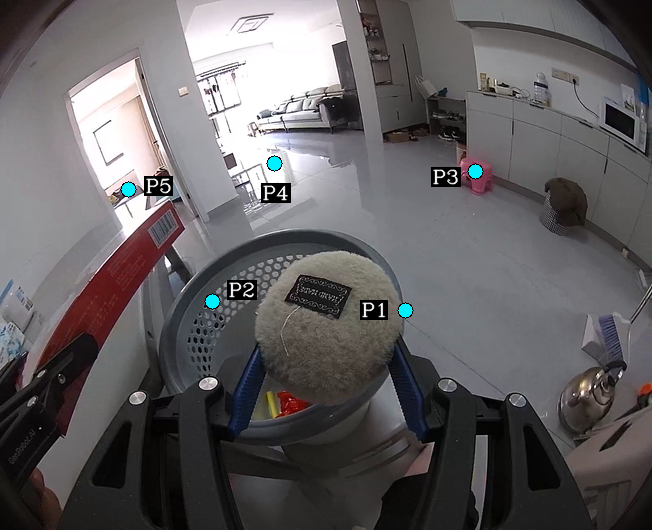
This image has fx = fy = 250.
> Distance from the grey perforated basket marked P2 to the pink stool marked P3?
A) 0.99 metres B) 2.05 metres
B
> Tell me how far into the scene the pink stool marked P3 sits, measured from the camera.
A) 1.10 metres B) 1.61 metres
B
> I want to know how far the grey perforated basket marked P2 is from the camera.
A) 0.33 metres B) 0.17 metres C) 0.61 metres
A
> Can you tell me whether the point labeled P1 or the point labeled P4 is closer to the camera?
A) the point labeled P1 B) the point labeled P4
A
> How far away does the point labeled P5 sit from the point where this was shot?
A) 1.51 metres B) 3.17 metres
B
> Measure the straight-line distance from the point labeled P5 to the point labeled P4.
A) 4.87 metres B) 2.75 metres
B
